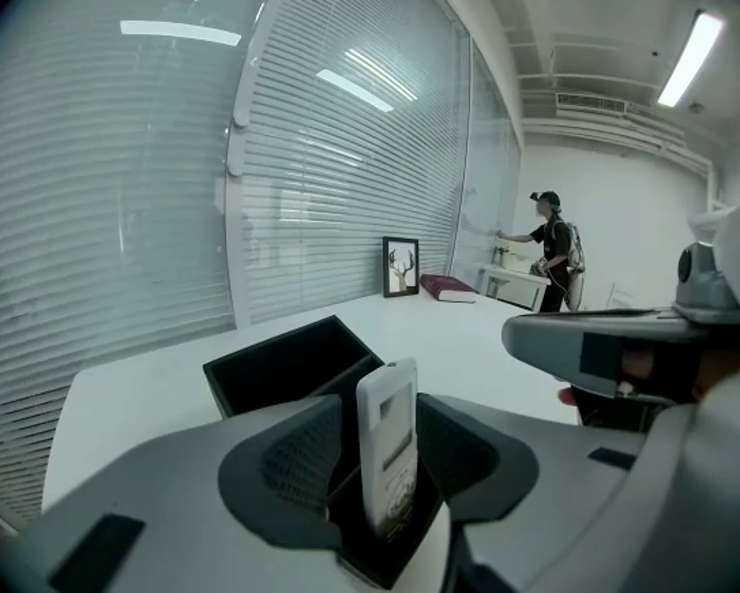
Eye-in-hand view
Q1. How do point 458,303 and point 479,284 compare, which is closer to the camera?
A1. point 458,303

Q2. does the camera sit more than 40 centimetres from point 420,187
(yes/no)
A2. yes

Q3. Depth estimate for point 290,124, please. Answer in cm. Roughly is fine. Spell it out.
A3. thirty-seven centimetres

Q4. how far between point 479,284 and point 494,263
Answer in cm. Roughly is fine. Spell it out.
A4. thirty-nine centimetres

